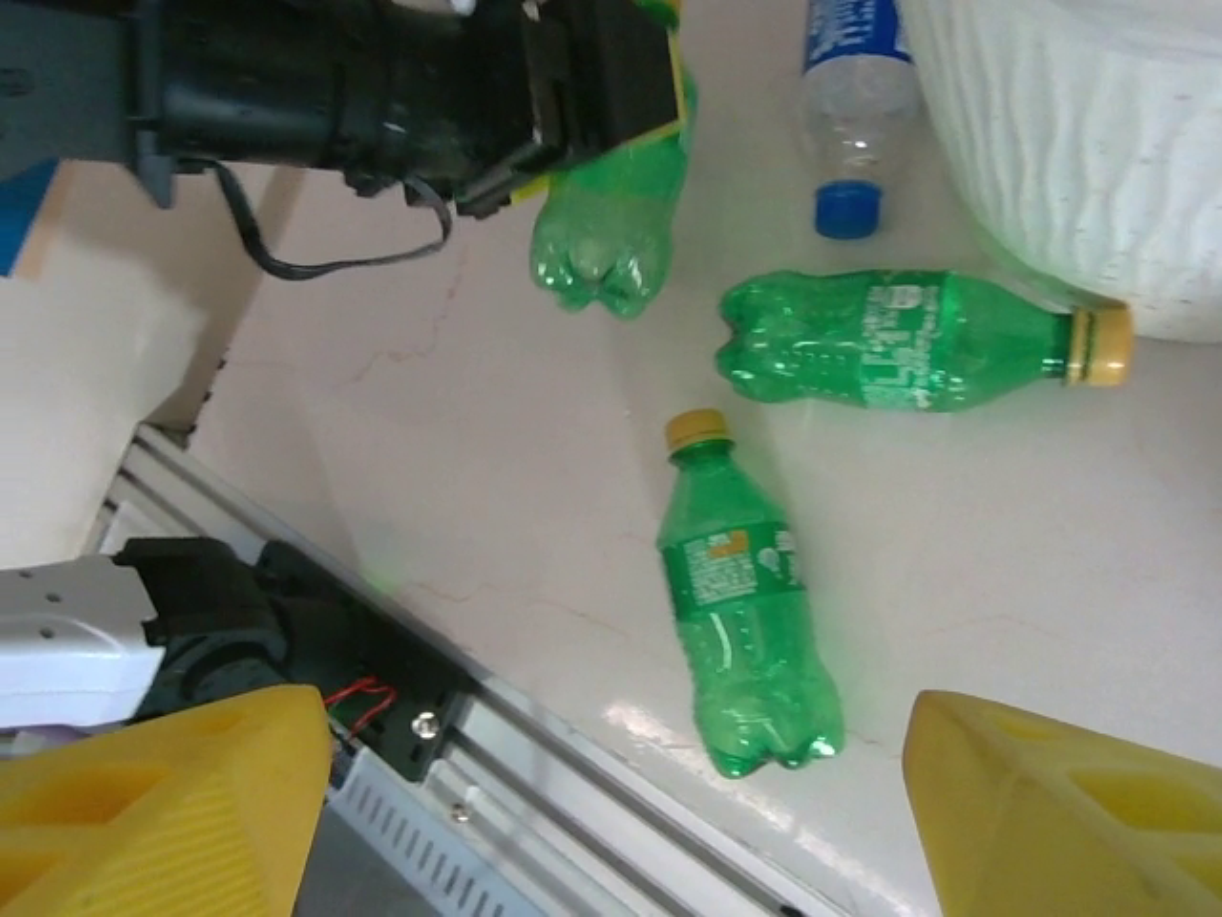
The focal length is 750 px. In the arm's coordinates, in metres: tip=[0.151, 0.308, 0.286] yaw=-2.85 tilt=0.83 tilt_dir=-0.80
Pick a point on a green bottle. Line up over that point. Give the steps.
Green bottle: at (766, 692)
Going straight down, the gripper lands at: (893, 674)
Gap right in the picture: about -0.043 m
Gap up in the picture: about -0.006 m
Picture right, in the arm's axes = (cos(yaw), sin(yaw)) = (cos(-2.85), sin(-2.85)) = (-0.958, -0.287)
Picture up, in the arm's axes = (-sin(yaw), cos(yaw)) = (0.287, -0.958)
Move = gap right * picture right + gap up * picture up = -0.043 * (-0.958, -0.287) + (-0.006) * (0.287, -0.958) = (0.039, 0.018) m
New position = tip + move = (0.151, 0.308) + (0.039, 0.018) = (0.190, 0.326) m
Distance to move = sqrt(0.039^2 + 0.018^2) = 0.043 m
Lined up before the move (within 0.02 m)? 0.043 >= 0.02, so no
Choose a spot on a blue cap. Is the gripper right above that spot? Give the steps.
Blue cap: at (846, 205)
Going straight down, the gripper lands at: (893, 674)
Gap right in the picture: about 0.002 m
Gap up in the picture: about 0.211 m
Picture right, in the arm's axes = (cos(yaw), sin(yaw)) = (cos(-2.85), sin(-2.85)) = (-0.958, -0.287)
Picture up, in the arm's axes = (-sin(yaw), cos(yaw)) = (0.287, -0.958)
Move = gap right * picture right + gap up * picture up = 0.002 * (-0.958, -0.287) + 0.211 * (0.287, -0.958) = (0.059, -0.203) m
New position = tip + move = (0.151, 0.308) + (0.059, -0.203) = (0.210, 0.105) m
Distance to move = sqrt(0.059^2 + (-0.203)^2) = 0.211 m
Lined up (within 0.02 m)? 0.211 >= 0.02, so no
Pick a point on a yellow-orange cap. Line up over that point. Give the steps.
Yellow-orange cap: at (701, 425)
Going straight down, the gripper lands at: (893, 674)
Gap right in the picture: about -0.070 m
Gap up in the picture: about 0.112 m
Picture right, in the arm's axes = (cos(yaw), sin(yaw)) = (cos(-2.85), sin(-2.85)) = (-0.958, -0.287)
Picture up, in the arm's axes = (-sin(yaw), cos(yaw)) = (0.287, -0.958)
Move = gap right * picture right + gap up * picture up = -0.070 * (-0.958, -0.287) + 0.112 * (0.287, -0.958) = (0.099, -0.087) m
New position = tip + move = (0.151, 0.308) + (0.099, -0.087) = (0.250, 0.221) m
Distance to move = sqrt(0.099^2 + (-0.087)^2) = 0.132 m
Lined up before the move (within 0.02 m)? 0.132 >= 0.02, so no
